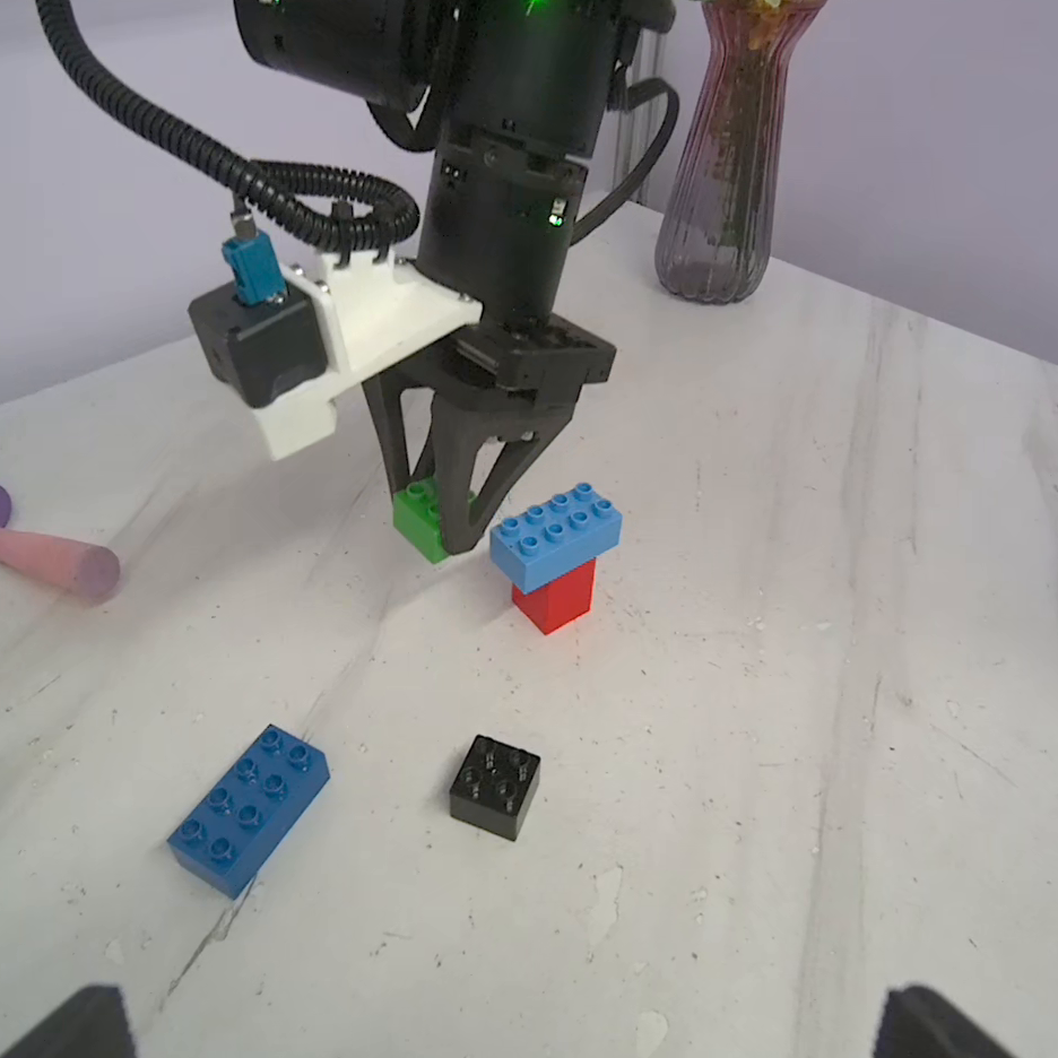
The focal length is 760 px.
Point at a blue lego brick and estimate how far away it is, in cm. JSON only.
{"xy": [272, 785], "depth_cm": 33.2}
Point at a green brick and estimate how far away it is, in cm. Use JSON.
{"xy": [415, 520], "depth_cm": 35.7}
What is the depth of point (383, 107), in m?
0.277
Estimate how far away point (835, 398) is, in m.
0.598
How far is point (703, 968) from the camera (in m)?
0.303
